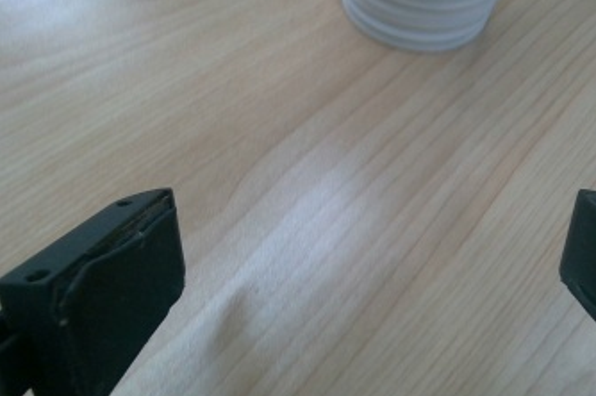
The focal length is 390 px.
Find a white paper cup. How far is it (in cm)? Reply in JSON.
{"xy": [420, 22], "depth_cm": 16.2}
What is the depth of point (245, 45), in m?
0.171
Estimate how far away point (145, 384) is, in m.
0.111
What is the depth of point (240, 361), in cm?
11.5
